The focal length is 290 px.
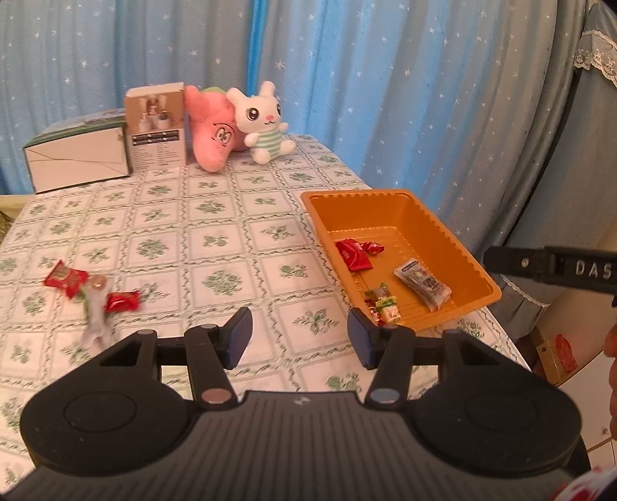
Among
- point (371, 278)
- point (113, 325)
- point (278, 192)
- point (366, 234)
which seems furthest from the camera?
point (278, 192)

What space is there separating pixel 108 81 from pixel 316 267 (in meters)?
0.883

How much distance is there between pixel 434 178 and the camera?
1071 mm

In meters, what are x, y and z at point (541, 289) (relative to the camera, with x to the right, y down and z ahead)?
(1.040, 0.197, 0.914)

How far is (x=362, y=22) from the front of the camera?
0.664 meters

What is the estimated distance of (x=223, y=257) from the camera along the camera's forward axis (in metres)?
0.406

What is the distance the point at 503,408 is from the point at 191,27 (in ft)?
3.060

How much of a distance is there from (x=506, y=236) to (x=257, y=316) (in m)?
1.266

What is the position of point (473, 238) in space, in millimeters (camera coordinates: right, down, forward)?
(774, -23, 1131)

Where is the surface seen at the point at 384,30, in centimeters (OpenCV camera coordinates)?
(25.4, -65.2, 67.5)

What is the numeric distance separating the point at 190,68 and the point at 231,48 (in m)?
0.157

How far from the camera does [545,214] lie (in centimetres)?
81.2

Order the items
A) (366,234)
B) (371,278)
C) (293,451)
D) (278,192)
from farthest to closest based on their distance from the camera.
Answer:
(278,192) > (366,234) > (371,278) > (293,451)

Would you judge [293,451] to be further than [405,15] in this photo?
No

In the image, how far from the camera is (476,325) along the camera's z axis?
35.2 centimetres

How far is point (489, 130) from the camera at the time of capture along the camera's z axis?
2.900 feet

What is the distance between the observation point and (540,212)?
0.851m

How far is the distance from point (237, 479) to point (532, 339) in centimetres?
161.5

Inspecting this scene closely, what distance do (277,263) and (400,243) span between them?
0.221 m

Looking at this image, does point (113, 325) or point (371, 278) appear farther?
point (371, 278)

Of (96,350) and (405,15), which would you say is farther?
(405,15)

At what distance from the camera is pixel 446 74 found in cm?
76.2

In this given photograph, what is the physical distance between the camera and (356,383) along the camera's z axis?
28.2 centimetres
